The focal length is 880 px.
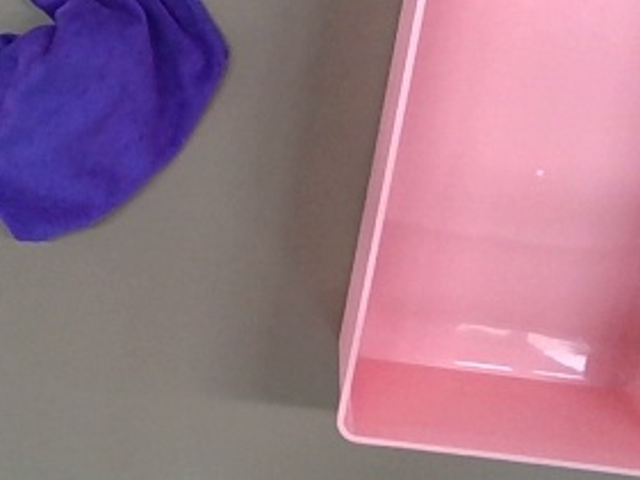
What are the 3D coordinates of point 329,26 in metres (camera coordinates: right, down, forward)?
(0.005, -0.139, 0.566)

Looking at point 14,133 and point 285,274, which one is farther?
point 285,274

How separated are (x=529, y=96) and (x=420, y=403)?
0.216m

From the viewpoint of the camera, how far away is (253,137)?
58.7 centimetres

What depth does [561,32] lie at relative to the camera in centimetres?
57.5

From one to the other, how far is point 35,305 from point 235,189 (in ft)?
0.544

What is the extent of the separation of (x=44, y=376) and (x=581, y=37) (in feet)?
1.440

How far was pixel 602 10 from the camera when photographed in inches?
22.55

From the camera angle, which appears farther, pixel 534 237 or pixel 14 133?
pixel 534 237

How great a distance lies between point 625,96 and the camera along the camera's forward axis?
0.592 meters

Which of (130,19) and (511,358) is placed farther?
(511,358)

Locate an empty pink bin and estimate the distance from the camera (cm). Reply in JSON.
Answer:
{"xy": [379, 212], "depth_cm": 51.0}

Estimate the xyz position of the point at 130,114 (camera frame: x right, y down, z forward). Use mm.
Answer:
(-120, -80, 551)

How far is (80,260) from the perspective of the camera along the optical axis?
60.6cm

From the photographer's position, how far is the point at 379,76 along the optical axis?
1.895ft

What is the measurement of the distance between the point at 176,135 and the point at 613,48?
0.956ft

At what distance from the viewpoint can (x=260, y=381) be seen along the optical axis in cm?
64.4

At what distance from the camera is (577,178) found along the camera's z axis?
1.991ft
